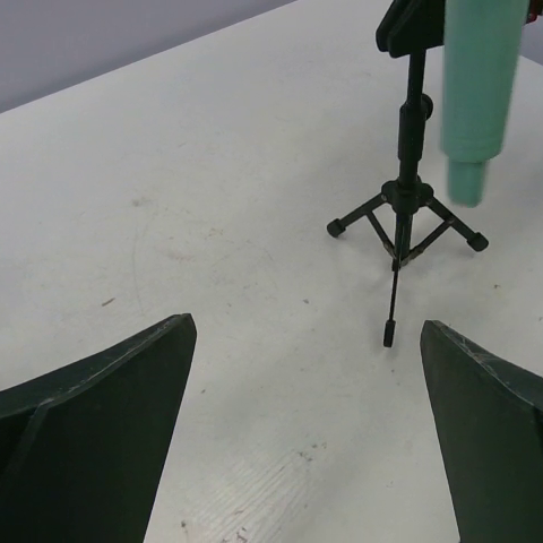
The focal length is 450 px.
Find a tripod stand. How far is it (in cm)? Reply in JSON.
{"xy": [406, 195], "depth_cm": 35.9}
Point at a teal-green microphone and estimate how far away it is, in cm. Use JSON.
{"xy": [484, 28], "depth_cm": 18.1}
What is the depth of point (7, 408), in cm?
7.2
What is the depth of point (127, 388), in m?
0.101
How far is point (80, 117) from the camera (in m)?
0.569
